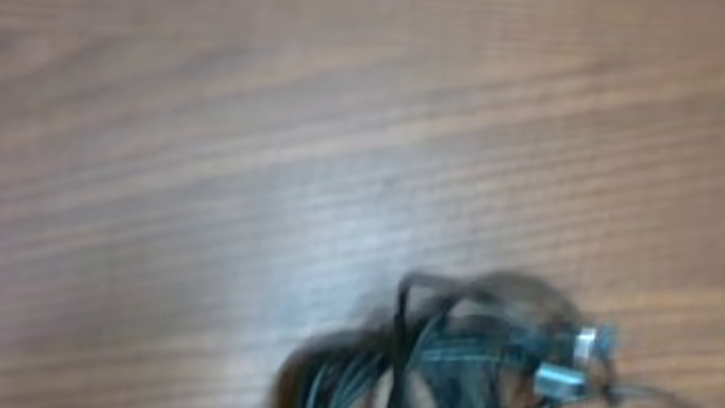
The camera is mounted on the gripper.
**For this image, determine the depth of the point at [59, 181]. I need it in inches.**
10.8

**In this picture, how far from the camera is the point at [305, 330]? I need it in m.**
0.279

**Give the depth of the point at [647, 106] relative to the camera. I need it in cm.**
33.6

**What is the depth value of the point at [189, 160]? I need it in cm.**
28.5

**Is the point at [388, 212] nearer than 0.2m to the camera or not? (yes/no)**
No.

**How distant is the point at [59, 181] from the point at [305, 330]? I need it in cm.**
10.7

